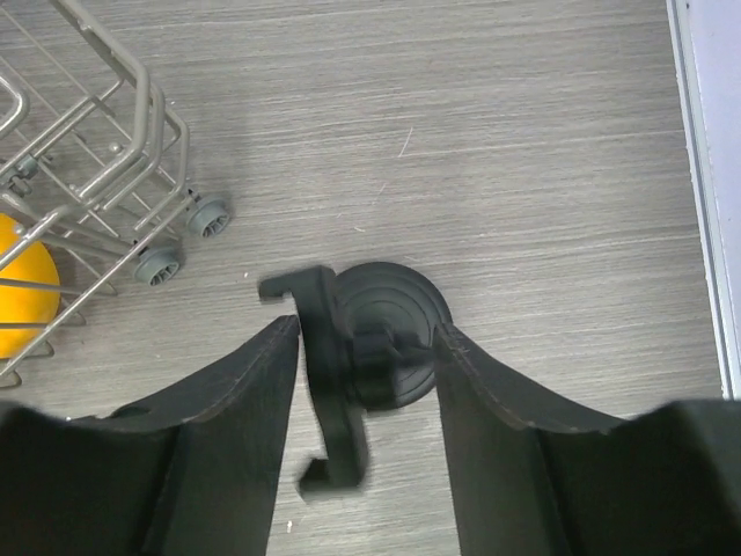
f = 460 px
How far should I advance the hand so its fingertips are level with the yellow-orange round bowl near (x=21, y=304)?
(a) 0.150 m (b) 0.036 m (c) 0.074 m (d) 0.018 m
(c)
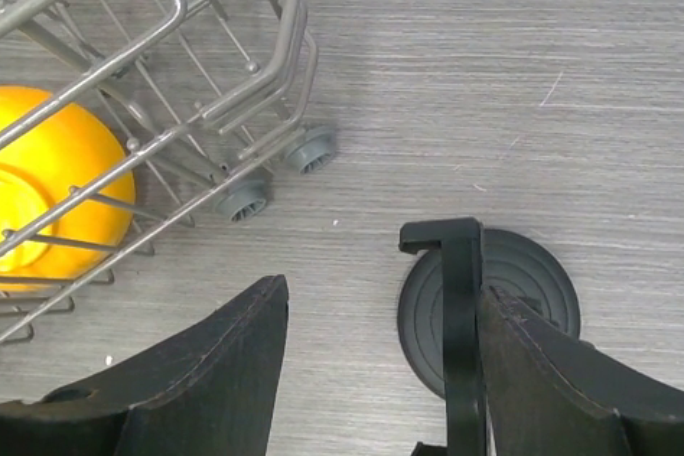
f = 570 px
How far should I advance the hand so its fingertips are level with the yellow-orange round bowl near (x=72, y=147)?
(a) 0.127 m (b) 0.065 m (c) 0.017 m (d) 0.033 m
(a)
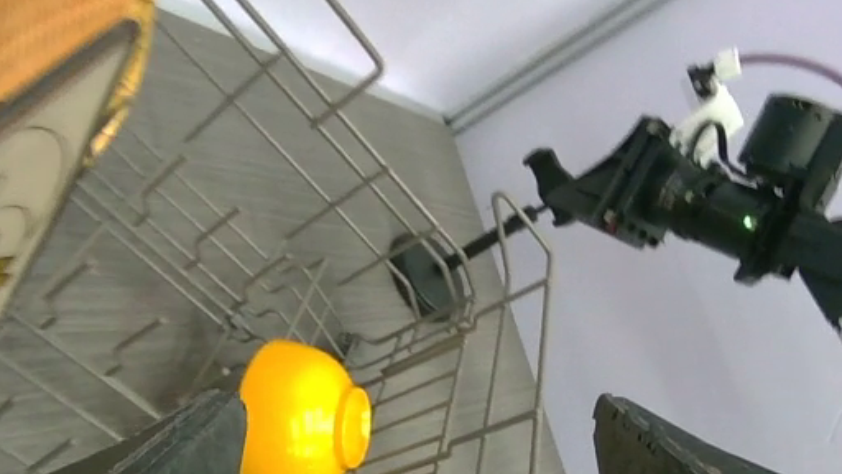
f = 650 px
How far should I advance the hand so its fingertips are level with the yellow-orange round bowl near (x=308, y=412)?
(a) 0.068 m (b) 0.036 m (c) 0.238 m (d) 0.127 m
(d)
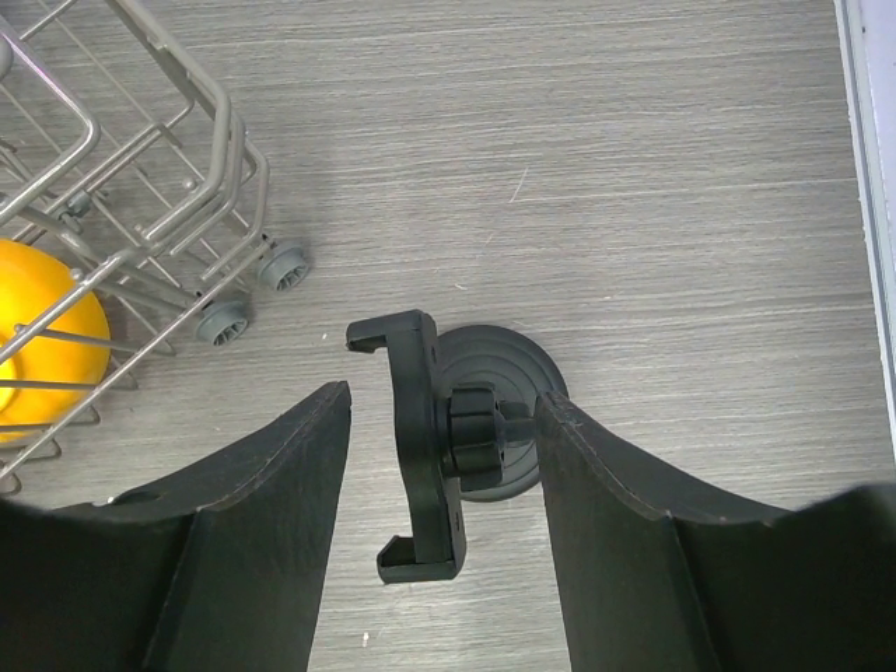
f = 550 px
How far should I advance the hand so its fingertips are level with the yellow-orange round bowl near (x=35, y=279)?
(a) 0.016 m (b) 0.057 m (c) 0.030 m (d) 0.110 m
(d)
